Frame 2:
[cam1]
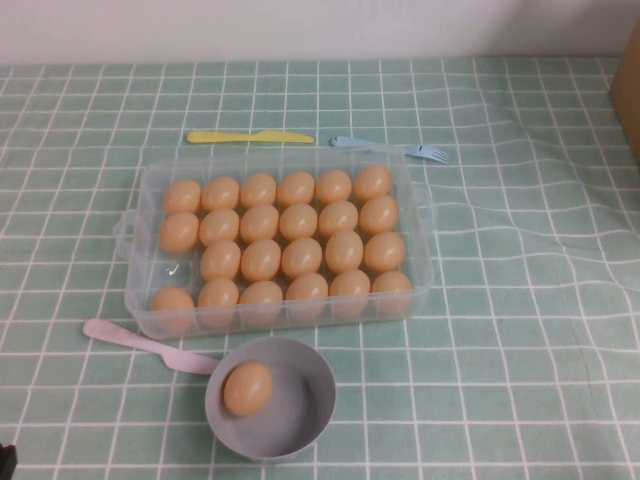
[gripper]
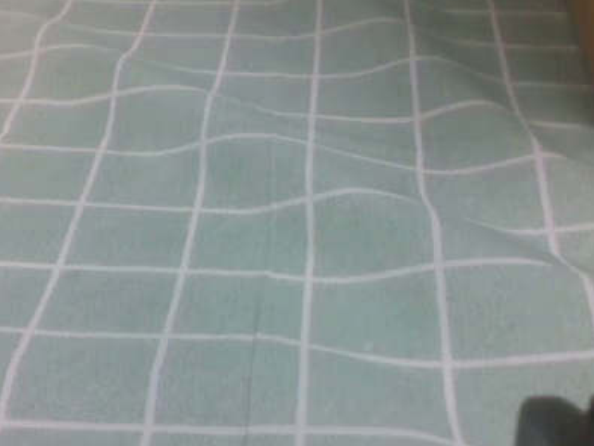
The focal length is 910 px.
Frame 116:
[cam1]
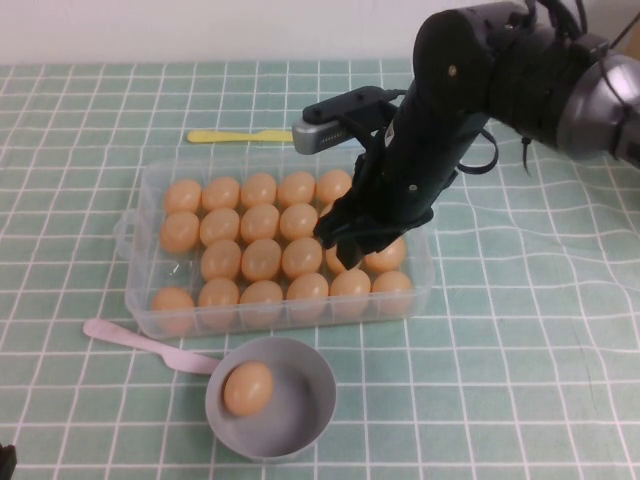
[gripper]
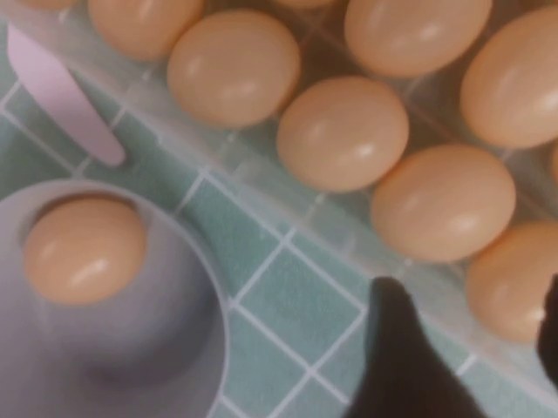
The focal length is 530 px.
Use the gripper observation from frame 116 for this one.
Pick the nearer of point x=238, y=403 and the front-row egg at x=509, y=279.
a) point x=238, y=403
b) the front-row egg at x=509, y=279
b
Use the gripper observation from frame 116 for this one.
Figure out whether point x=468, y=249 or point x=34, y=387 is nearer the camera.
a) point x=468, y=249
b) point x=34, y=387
a
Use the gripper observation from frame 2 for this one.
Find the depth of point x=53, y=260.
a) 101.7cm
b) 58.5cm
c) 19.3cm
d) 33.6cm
d
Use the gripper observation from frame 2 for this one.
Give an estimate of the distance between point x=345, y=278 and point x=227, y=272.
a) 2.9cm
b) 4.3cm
b
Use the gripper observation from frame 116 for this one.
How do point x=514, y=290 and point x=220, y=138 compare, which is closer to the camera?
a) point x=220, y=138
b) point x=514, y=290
b
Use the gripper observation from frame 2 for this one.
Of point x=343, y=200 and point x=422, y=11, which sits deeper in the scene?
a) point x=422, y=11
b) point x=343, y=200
a
